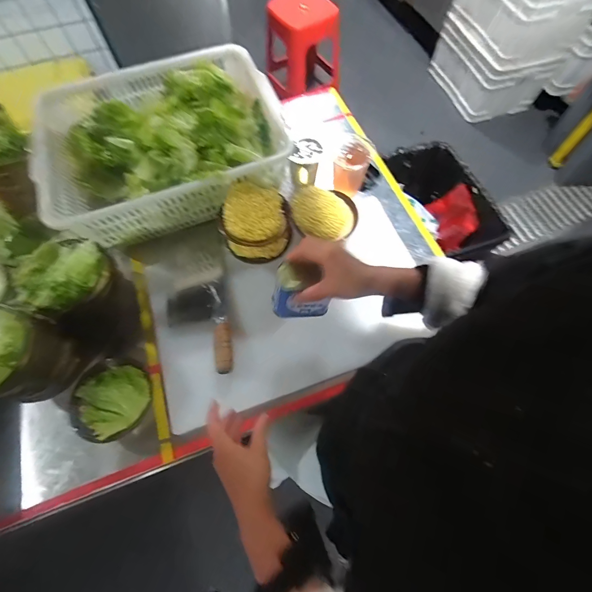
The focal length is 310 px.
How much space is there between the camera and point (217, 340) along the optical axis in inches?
22.38

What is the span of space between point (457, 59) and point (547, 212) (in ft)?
3.99

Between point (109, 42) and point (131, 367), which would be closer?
point (131, 367)

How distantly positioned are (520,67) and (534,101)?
1.246 feet

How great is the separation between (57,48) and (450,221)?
185.0 centimetres

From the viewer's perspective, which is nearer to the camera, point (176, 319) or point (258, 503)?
point (258, 503)

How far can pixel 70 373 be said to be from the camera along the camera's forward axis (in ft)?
1.86

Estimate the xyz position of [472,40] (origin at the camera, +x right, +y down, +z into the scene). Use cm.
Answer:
(111.6, -161.4, 196.6)

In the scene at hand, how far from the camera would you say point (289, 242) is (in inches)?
25.89

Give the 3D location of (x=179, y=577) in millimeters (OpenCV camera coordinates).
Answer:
(-448, 1079, 1195)

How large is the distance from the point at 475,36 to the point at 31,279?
2642 mm

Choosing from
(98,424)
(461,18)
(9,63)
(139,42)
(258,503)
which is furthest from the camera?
(461,18)

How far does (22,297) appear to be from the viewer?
520 millimetres

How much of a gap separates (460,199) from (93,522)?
5.973ft

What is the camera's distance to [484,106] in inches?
80.04

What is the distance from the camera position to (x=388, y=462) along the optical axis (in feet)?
1.56

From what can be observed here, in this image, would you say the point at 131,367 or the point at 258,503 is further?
the point at 131,367

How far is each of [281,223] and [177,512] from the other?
1.36 m

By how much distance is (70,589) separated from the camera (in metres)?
1.08

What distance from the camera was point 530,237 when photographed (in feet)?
5.70

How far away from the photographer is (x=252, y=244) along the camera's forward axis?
588 mm

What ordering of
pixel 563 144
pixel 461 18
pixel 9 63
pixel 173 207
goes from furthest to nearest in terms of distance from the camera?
pixel 461 18 → pixel 563 144 → pixel 9 63 → pixel 173 207

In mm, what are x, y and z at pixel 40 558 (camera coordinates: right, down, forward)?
(-880, 904, 1074)
